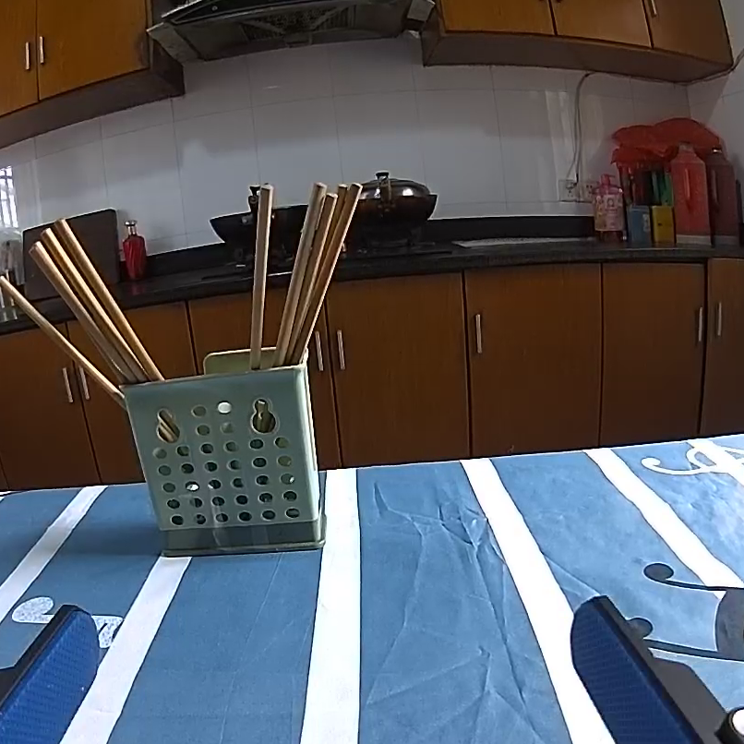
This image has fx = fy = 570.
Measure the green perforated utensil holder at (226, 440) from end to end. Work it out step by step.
Actual size ≈ 15.3 cm
Edges: (212, 354), (234, 552)
Size in the image = √((234 - 212)² + (552 - 354)²) = 199 px
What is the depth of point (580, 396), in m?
1.562
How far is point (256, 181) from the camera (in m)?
1.884
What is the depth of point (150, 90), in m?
1.636
